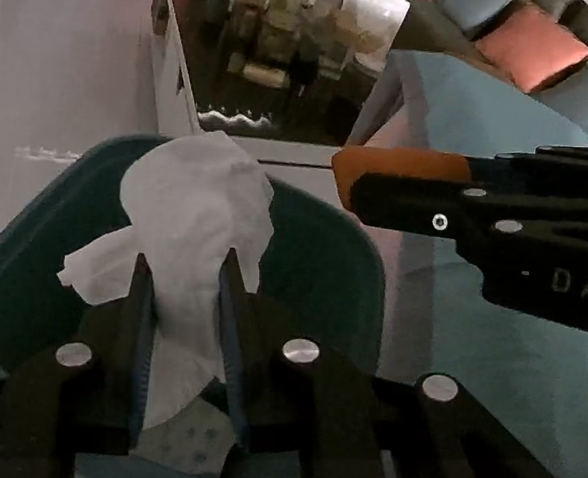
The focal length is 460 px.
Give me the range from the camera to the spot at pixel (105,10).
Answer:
178.4 cm
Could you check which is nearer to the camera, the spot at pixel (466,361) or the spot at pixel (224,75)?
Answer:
the spot at pixel (466,361)
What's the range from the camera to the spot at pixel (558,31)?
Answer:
164.4 cm
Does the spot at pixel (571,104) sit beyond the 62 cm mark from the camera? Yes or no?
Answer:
yes
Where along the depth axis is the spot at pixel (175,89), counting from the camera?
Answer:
100.3 cm
